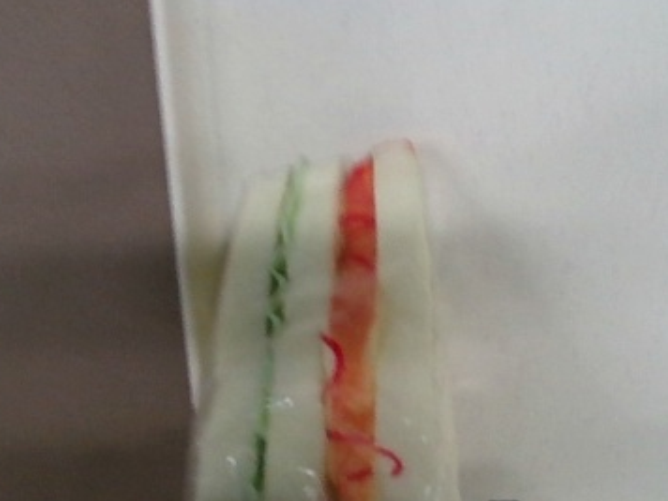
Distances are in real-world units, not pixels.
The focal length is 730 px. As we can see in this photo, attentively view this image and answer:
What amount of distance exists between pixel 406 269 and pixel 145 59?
9.6cm

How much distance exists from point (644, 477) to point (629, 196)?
0.082 metres

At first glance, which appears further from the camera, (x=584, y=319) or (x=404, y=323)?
(x=584, y=319)

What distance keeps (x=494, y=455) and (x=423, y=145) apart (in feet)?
0.303

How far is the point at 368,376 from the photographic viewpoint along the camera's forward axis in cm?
15.2

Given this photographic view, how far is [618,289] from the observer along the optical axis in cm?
19.6

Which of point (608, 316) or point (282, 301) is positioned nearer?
point (282, 301)

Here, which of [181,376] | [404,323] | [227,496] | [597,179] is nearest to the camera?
[227,496]

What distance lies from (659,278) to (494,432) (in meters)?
0.064

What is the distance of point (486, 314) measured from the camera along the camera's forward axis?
203 mm

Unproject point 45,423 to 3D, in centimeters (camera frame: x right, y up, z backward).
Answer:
(-9.1, -5.5, -23.3)

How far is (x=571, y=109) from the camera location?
190mm

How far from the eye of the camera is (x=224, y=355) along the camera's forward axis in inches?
6.45

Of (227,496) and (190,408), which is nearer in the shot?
(227,496)

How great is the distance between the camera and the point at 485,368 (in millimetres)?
206

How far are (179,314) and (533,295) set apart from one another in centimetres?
10.4

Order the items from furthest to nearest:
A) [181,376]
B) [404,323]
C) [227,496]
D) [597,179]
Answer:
[181,376] → [597,179] → [404,323] → [227,496]

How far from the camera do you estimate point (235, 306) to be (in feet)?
0.574

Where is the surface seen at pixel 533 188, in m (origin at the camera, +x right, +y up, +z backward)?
(0.054, 0.017, -0.195)

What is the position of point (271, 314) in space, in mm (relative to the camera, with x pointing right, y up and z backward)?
(-14, -15, -168)

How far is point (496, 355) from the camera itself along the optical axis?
0.672 ft

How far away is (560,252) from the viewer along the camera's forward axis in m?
0.197

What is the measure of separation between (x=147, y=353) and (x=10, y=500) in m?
0.073
